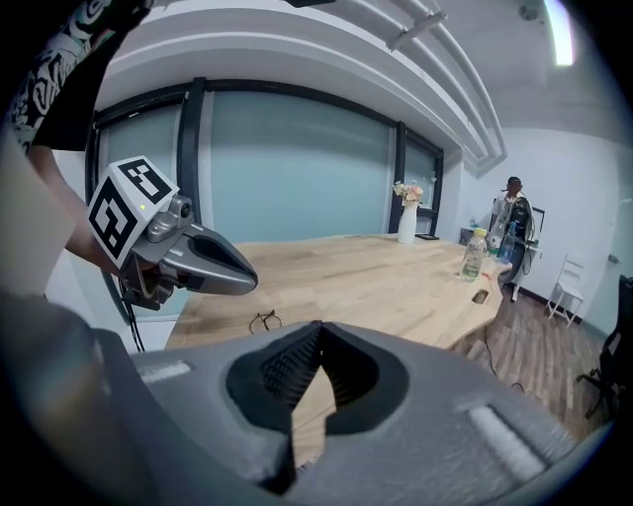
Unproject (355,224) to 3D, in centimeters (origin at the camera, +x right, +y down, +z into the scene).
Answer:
(33.2, -24.0, 132.7)

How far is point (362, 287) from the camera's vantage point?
1.198 feet

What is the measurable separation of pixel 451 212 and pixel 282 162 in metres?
2.021

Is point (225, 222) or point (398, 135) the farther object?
point (398, 135)

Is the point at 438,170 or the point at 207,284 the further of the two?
the point at 438,170

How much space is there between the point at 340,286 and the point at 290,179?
2.975ft

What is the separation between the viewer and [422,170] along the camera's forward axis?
4.790ft

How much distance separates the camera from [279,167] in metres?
0.941

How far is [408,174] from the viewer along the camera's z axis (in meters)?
1.393

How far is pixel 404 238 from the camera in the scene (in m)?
0.760

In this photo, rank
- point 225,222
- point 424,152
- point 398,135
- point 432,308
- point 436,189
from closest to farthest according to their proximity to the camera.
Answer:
point 432,308, point 225,222, point 398,135, point 424,152, point 436,189

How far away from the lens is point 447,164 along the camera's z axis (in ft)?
4.586

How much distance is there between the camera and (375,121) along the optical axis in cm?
106.0

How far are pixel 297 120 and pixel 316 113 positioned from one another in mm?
167

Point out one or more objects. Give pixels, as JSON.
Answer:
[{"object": "glasses", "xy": [263, 319]}]

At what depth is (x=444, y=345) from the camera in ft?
0.596

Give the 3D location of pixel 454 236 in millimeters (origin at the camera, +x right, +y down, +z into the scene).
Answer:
(1801, -193, 1585)

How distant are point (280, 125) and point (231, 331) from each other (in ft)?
3.923
